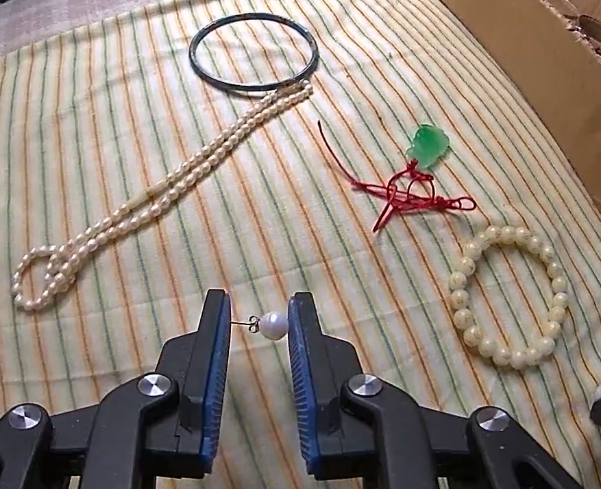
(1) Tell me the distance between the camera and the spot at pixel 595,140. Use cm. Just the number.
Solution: 17.0
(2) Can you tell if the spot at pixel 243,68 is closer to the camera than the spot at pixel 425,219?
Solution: Nope.
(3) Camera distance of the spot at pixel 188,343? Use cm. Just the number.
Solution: 9.5
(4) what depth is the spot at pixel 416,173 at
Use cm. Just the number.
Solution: 18.0
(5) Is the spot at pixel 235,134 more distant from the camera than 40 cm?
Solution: Nope.
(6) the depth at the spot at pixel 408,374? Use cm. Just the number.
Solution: 14.2
